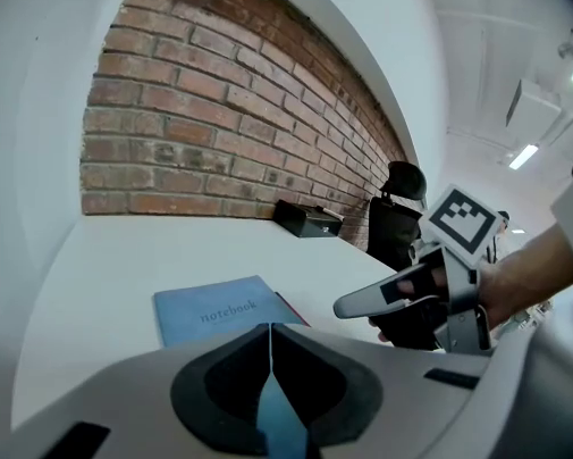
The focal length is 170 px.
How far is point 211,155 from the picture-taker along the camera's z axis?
15.49 inches

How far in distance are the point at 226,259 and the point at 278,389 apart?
220mm

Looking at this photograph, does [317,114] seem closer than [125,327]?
No

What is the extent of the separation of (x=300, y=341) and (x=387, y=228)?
1.056m

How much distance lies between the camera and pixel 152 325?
0.126 metres

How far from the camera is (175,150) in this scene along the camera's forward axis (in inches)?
13.04

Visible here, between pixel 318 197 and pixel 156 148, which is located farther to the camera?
pixel 318 197

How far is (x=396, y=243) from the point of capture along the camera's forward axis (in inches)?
35.08

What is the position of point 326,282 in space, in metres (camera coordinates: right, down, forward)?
(0.080, 0.104, 0.330)

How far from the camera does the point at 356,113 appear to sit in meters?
0.708

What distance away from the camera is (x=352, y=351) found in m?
0.067

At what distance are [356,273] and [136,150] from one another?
1.946ft

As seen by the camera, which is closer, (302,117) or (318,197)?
(302,117)

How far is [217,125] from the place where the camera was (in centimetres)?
37.2

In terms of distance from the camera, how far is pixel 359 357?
6.2cm

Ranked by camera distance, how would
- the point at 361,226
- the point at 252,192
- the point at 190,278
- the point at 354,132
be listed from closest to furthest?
1. the point at 190,278
2. the point at 252,192
3. the point at 354,132
4. the point at 361,226

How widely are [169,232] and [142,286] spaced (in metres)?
0.168

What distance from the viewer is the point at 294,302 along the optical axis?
242 mm

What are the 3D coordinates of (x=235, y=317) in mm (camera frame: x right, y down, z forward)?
(-56, 99, 171)

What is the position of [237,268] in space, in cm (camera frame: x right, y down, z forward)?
(-8.2, 6.6, 27.6)

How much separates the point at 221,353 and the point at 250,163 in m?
0.490

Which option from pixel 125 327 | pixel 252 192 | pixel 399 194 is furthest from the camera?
pixel 399 194
